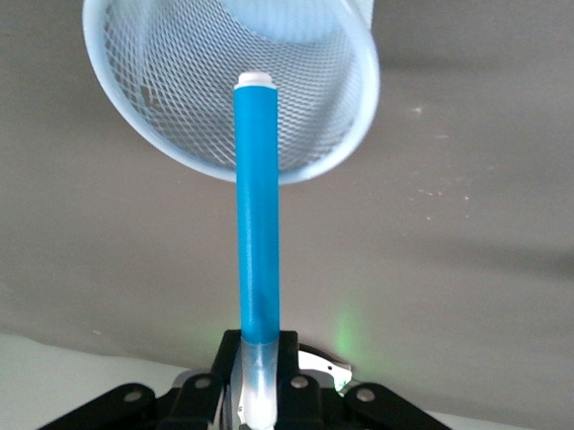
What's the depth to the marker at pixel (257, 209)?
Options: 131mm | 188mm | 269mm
131mm

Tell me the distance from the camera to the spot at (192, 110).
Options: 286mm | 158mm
158mm

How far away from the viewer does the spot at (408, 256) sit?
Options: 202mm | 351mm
351mm

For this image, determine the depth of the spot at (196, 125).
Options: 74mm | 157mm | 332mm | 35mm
157mm

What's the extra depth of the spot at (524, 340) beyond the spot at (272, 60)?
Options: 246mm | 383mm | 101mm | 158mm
246mm

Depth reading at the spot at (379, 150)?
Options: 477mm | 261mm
261mm

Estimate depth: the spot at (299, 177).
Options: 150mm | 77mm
150mm

